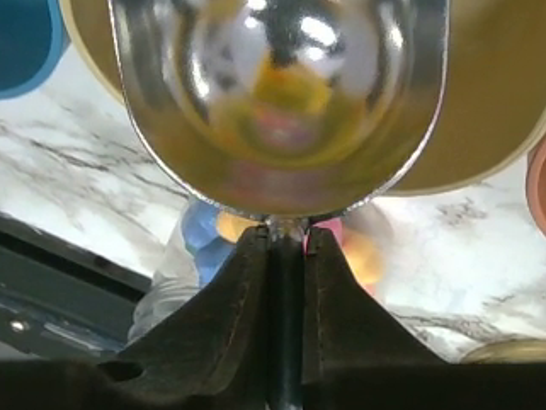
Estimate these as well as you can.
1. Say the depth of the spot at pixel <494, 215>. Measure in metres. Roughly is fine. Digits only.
0.22
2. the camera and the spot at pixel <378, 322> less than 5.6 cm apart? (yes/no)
No
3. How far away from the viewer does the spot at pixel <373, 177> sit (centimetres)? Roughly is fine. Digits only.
12
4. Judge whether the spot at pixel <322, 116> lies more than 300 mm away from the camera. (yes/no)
No
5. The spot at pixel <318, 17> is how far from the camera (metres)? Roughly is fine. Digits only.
0.12
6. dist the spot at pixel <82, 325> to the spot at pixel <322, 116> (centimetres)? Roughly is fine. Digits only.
31
